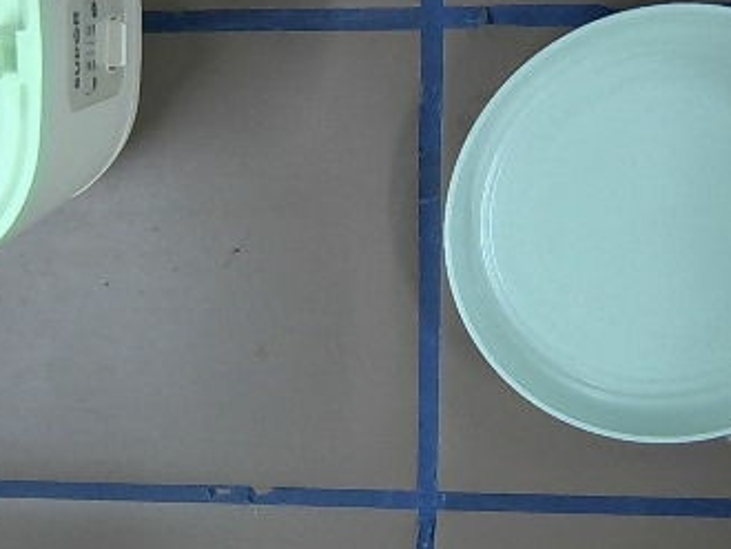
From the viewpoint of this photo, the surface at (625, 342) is 19.3 inches away.
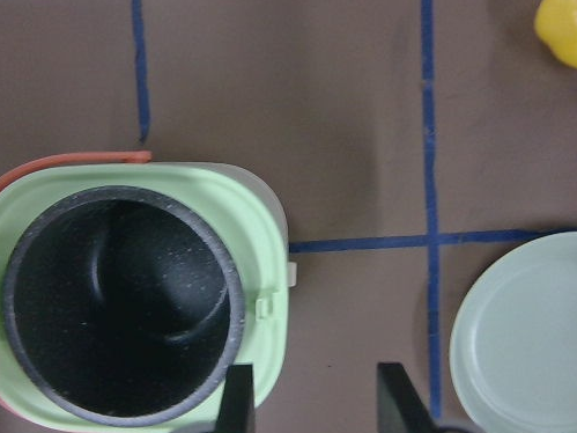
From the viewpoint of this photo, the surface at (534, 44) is 17.5 inches away.
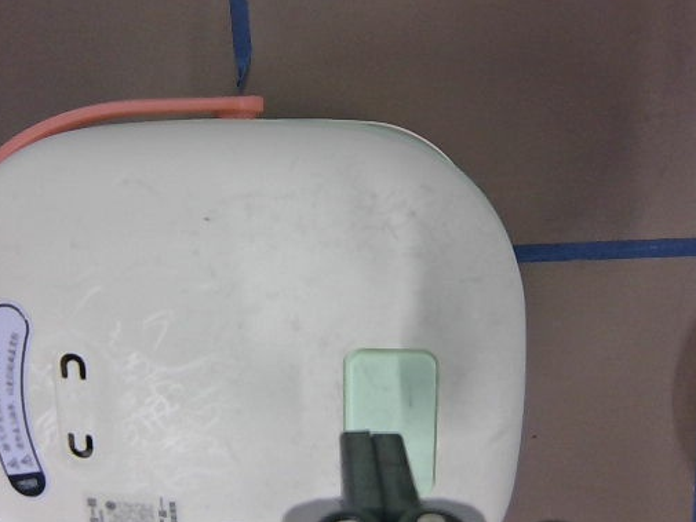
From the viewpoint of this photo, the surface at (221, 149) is 7.1 inches away.
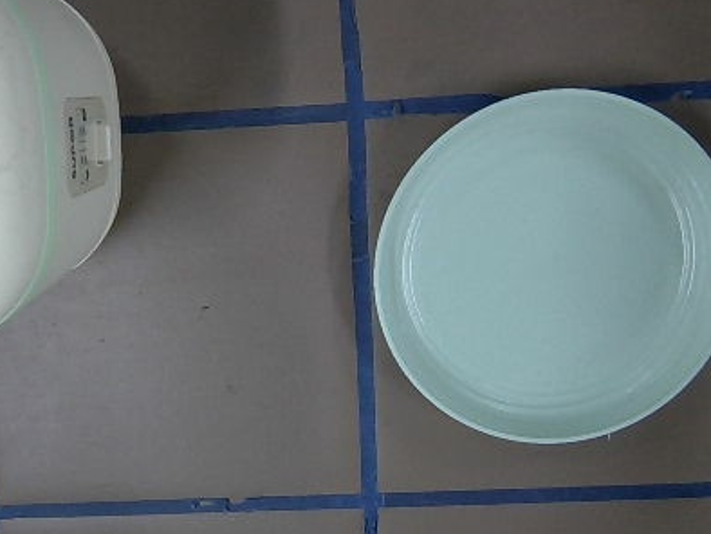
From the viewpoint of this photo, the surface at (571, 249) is 19.1 inches away.
